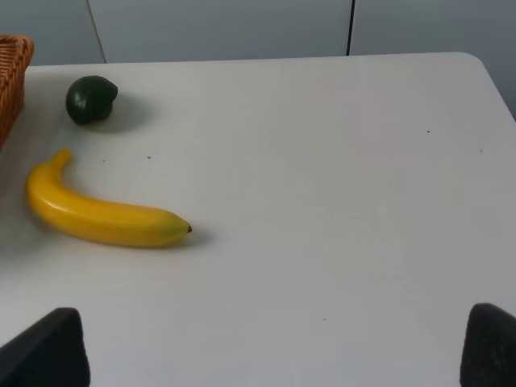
| the banana range from camera | 44 centimeters. |
| the banana L/R | Left. |
